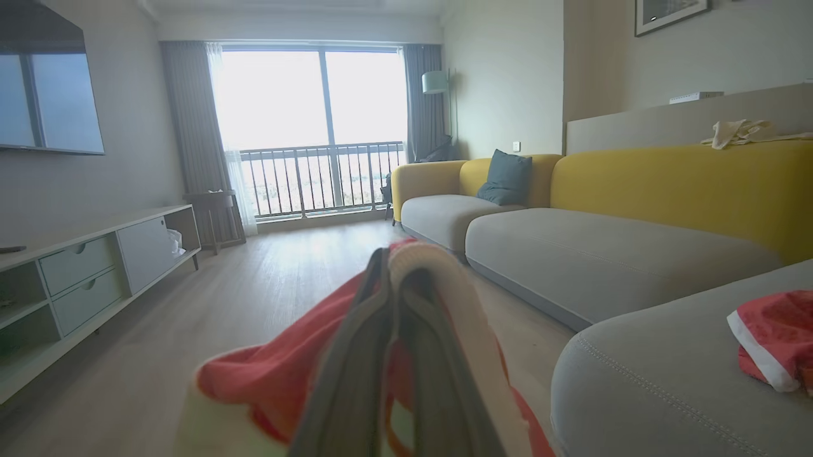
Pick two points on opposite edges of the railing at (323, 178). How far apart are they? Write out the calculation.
True span ≈ 73.5 cm
Edges: (322, 146), (326, 212)
Span in the image = √((326 - 322)² + (212 - 146)²) = 66 px
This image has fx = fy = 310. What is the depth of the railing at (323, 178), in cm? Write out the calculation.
Distance = focal length · true span / span in the image = 310 · 73.5 / 66 = 345.2 cm
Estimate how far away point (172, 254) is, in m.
1.84
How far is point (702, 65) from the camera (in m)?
1.52
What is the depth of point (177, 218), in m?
2.11
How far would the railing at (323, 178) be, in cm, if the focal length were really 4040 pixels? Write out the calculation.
Distance = focal length · true span / span in the image = 4040 · 73.5 / 66 = 4499.1 cm
